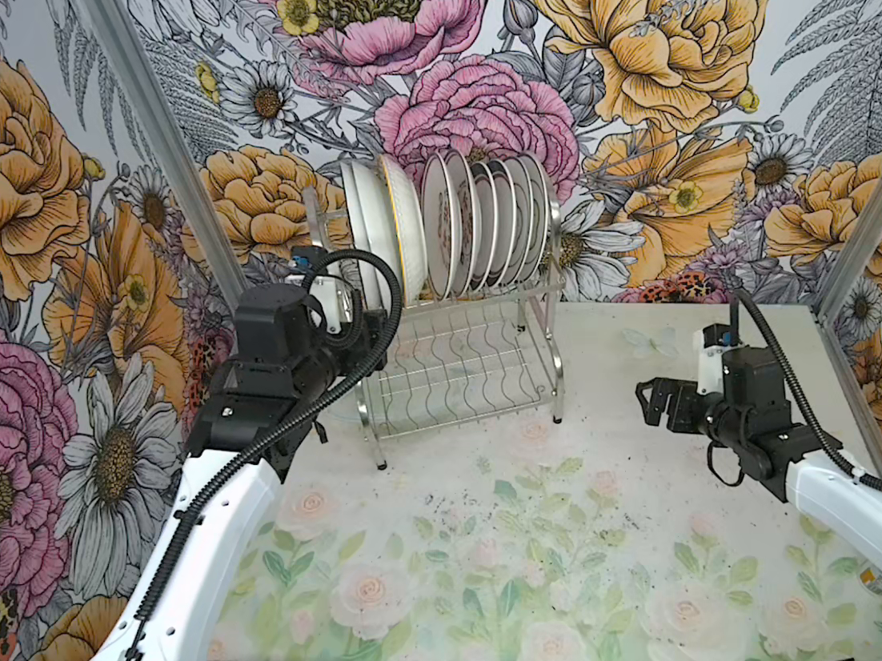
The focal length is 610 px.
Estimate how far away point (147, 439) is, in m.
0.945
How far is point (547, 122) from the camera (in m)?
0.977
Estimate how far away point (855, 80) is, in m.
0.928
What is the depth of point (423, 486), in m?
0.983
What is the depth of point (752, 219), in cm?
112.7
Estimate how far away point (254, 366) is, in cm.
54.1
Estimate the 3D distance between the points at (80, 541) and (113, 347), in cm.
26.3
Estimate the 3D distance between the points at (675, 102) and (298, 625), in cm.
95.8
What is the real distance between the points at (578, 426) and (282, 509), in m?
0.504
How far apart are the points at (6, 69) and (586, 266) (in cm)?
89.5
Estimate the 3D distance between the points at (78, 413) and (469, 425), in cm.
53.7
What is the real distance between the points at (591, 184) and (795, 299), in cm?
54.0
